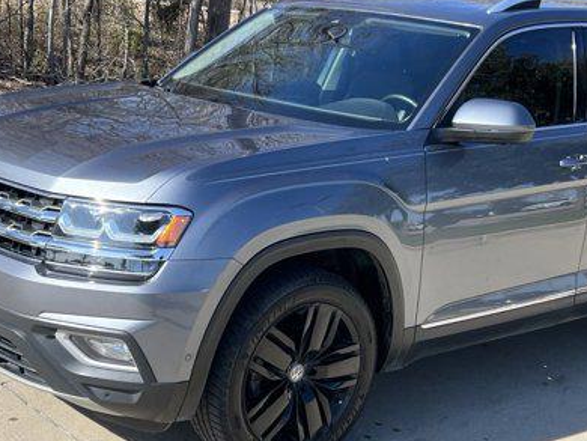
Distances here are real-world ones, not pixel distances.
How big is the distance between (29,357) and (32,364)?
36 mm

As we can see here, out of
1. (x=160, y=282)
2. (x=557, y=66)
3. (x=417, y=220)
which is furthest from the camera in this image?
(x=557, y=66)

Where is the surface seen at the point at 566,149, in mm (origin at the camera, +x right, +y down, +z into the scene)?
(1271, -329, 4928)

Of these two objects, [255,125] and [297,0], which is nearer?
[255,125]

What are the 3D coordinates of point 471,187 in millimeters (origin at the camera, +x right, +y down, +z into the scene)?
(751, -139, 4462)

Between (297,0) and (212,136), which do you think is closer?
(212,136)

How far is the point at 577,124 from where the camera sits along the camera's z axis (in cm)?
506

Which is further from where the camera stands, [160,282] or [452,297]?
[452,297]

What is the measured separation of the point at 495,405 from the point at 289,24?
6.99ft

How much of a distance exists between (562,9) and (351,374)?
7.07 feet

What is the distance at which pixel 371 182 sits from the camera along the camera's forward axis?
161 inches

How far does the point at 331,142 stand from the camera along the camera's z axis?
4119mm

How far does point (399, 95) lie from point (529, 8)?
0.93 m

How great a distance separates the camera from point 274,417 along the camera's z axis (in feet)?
13.2

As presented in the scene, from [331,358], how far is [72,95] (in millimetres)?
1696

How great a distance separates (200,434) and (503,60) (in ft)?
7.06

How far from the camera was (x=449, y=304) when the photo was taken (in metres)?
4.53

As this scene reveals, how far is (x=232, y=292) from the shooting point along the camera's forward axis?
145 inches

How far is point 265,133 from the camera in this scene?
164 inches

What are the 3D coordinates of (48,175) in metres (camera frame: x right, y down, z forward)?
(-0.84, -0.15, 3.69)

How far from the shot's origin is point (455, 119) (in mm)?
4362

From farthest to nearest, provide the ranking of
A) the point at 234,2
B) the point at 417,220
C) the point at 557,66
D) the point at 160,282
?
the point at 234,2 → the point at 557,66 → the point at 417,220 → the point at 160,282

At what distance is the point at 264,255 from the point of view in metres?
3.75
